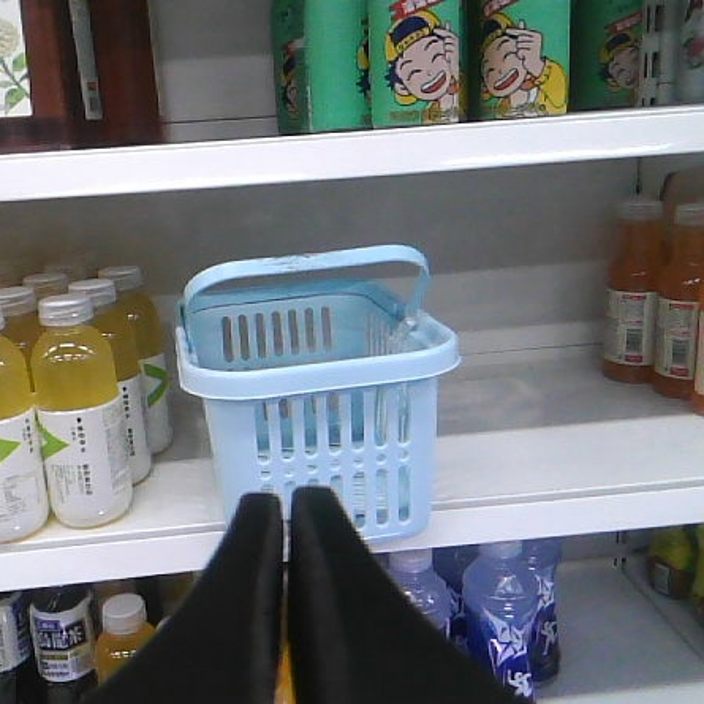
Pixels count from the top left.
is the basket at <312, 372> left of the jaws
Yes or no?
no
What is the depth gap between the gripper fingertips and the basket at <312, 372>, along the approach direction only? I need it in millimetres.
about 360 millimetres
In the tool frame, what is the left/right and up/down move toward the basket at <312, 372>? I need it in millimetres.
26 millimetres right, 128 millimetres down
